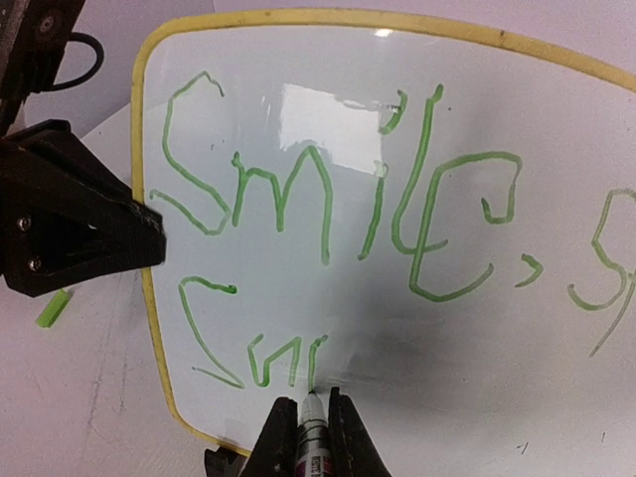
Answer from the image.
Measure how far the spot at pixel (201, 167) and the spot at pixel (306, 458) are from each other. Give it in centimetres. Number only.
9.7

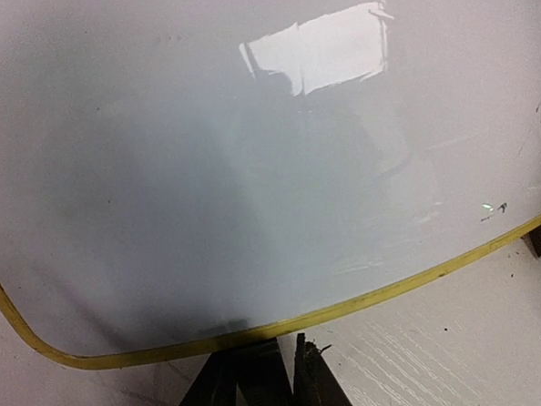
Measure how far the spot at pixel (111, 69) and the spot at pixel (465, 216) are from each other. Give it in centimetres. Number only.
13.9

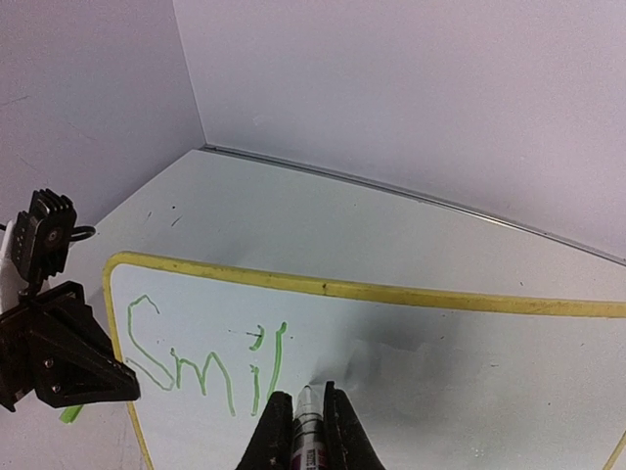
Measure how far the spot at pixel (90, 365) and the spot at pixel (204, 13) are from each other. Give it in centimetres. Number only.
57.3

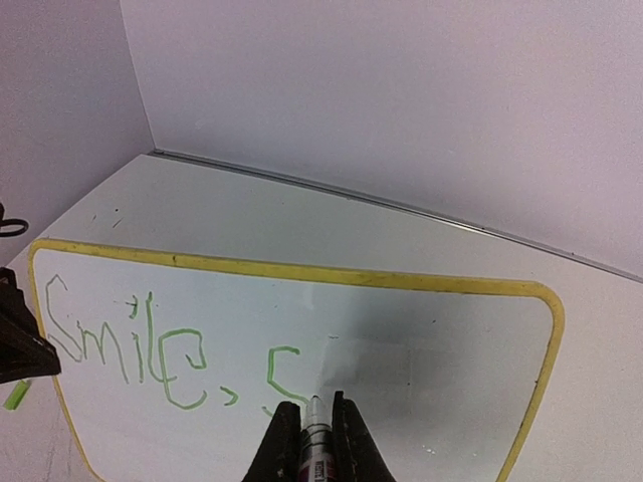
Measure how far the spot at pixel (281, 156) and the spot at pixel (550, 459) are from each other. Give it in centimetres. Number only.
56.3

